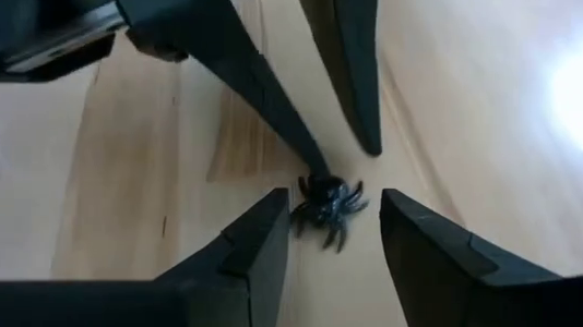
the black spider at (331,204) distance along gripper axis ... 0.022 meters
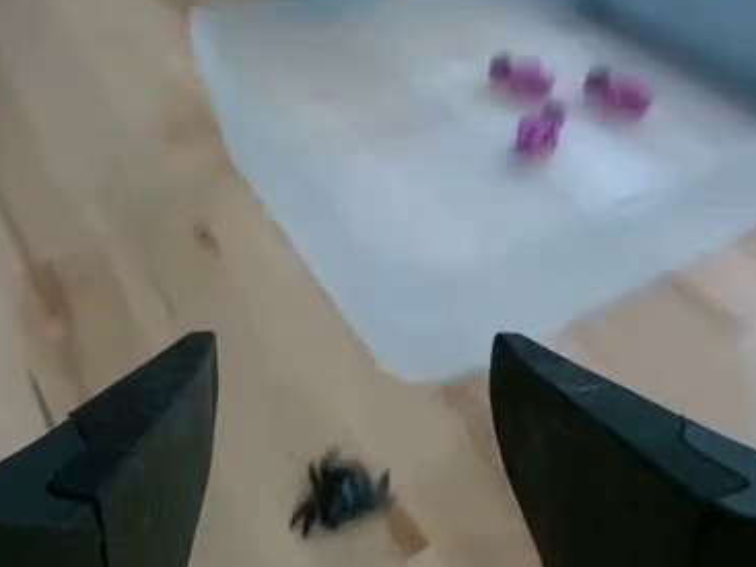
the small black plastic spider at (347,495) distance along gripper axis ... 0.069 meters
